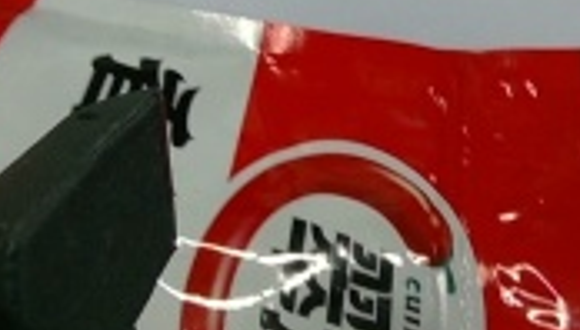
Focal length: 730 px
Question: Quick check: how far is the point at (238,258) from the red packet @ (358,231)?
a) 27 millimetres
b) 16 millimetres
Answer: a)

Question: Quick check: how far is the point at (291,51) from the point at (438,35)?
a) 43 millimetres
b) 82 millimetres
c) 12 millimetres
d) 23 millimetres
Answer: a)

Question: Quick check: how far is the point at (258,108) from the point at (495,285)?
a) 44 millimetres
b) 186 millimetres
c) 72 millimetres
d) 115 millimetres
Answer: c)

Question: Quick check: how far is the point at (288,88) from the point at (578,188)?
a) 111 millimetres
b) 77 millimetres
Answer: b)

Question: Can you tell how far the red packet @ (358,231) is from the camera?
a) 167 millimetres
b) 327 millimetres
c) 233 millimetres
Answer: a)

Question: From the camera's point of view, which is nearer: the point at (578,188) or the point at (291,51)?
a) the point at (578,188)
b) the point at (291,51)
Answer: a)

Question: What's the camera's distance to the point at (238,258)?
a) 162 millimetres
b) 237 millimetres
c) 75 millimetres
d) 111 millimetres
Answer: a)

Question: The point at (258,108) and the point at (495,285): which one is nearer to the camera?
a) the point at (258,108)
b) the point at (495,285)
Answer: b)

